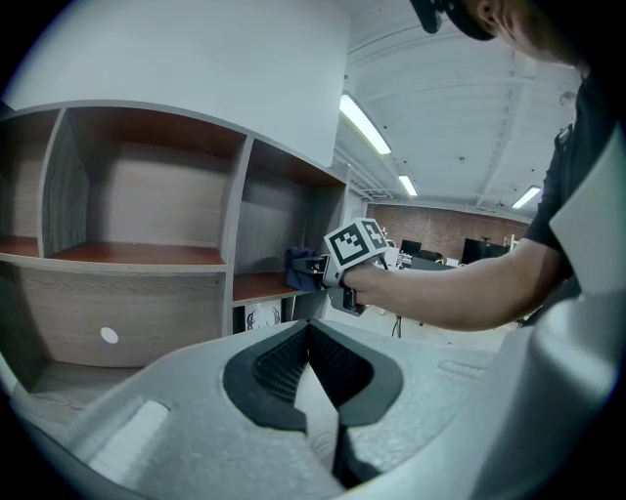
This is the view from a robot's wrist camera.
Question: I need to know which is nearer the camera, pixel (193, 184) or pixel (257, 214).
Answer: pixel (193, 184)

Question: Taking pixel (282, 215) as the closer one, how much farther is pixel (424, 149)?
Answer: 157.0 cm

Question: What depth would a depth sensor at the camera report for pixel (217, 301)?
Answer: 28.0 cm

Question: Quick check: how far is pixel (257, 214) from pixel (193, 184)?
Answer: 16.6 cm

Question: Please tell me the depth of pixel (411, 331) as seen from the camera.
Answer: 182.1 cm

